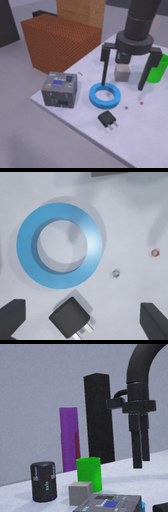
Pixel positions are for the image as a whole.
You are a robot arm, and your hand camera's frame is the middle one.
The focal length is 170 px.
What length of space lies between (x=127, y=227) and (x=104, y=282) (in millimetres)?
87

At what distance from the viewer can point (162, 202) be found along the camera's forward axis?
23.7 centimetres

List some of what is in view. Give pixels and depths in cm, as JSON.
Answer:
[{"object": "plug", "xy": [71, 319], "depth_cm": 23.4}, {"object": "nut", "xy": [117, 276], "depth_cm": 24.6}]

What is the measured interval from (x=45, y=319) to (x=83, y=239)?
5.30 inches

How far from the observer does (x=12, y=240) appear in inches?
10.18

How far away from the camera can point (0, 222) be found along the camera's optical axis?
258mm

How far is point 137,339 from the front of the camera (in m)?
0.254

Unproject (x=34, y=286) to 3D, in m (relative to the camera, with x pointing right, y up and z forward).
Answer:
(-0.074, -0.045, 0.261)

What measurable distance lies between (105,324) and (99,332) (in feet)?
0.049

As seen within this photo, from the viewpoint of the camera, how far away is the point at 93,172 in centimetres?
22.7

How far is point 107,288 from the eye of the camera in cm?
25.2

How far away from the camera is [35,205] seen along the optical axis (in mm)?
252

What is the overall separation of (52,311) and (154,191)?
229 mm

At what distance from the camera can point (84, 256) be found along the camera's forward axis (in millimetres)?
252

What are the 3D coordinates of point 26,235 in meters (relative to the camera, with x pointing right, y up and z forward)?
(-0.076, 0.027, 0.232)
